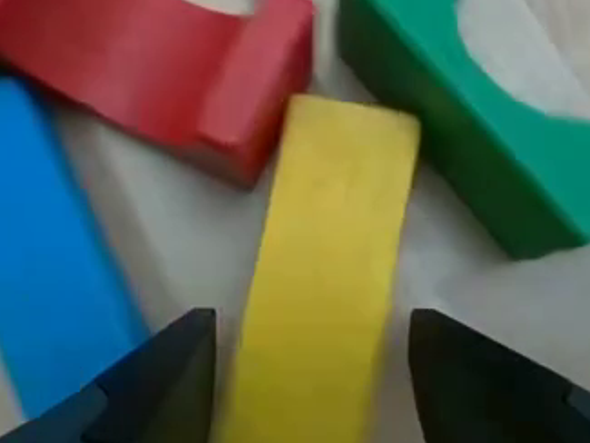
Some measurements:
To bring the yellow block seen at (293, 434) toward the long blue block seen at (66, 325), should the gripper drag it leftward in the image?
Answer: yes
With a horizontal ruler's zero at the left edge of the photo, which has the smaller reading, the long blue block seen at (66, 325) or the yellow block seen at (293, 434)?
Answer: the long blue block
